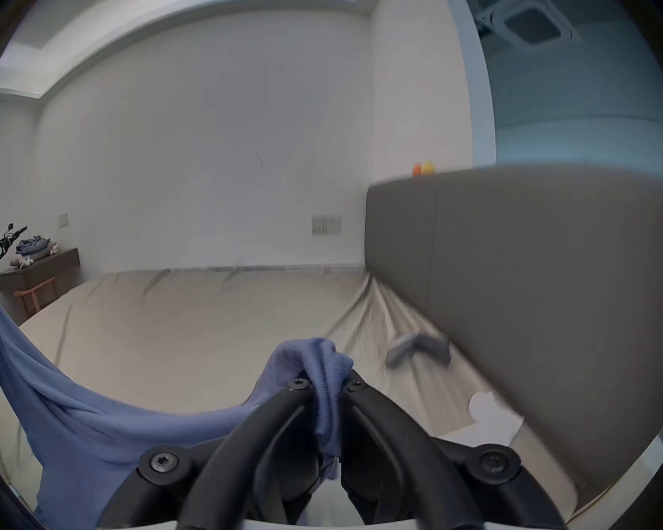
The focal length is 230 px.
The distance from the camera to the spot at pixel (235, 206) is 1213 mm.
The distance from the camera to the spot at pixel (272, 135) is 1141 mm.
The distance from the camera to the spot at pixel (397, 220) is 905 mm.
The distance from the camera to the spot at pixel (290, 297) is 924 mm.
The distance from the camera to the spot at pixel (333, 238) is 1366 mm.
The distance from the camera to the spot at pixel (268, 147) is 1157 mm.
